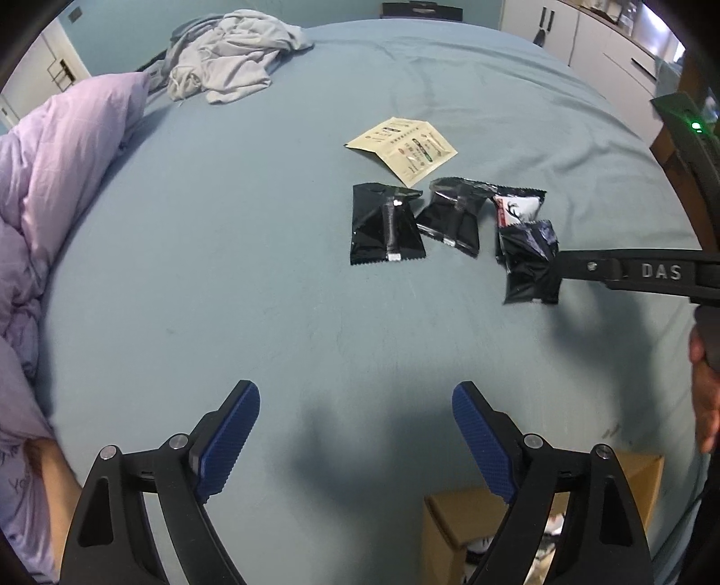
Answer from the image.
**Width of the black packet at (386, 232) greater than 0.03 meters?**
yep

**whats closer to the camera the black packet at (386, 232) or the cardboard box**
cardboard box

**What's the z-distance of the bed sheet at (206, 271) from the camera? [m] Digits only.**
0.217

